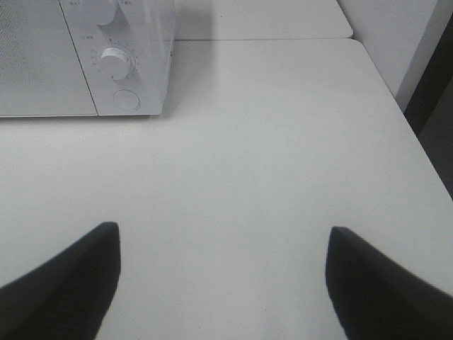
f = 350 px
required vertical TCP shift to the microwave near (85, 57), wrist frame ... Up by 3.0 cm.
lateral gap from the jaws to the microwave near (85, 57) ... Left by 16.8 cm.
